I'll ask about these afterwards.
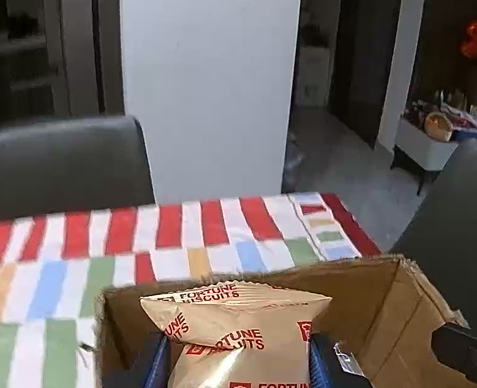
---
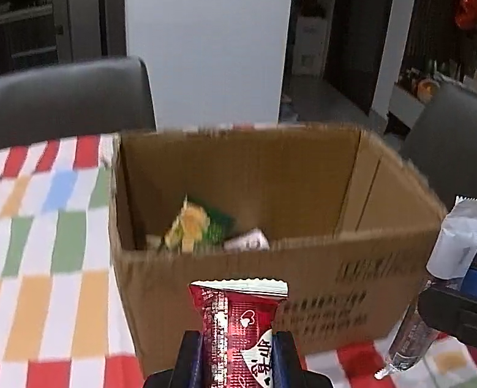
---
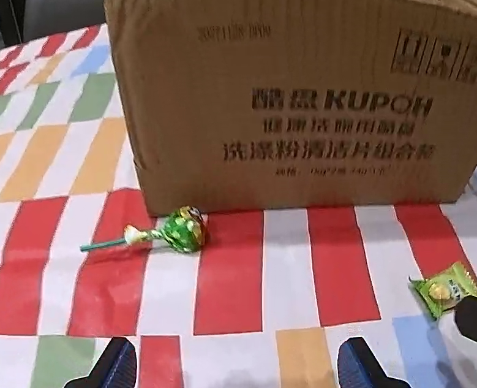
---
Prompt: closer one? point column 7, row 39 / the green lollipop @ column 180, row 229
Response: the green lollipop @ column 180, row 229

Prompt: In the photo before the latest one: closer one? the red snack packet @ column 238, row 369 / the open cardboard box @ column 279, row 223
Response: the red snack packet

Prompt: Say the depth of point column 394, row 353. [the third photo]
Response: 174 mm

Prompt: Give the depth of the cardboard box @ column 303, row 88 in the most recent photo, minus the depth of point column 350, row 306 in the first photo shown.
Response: -107 mm

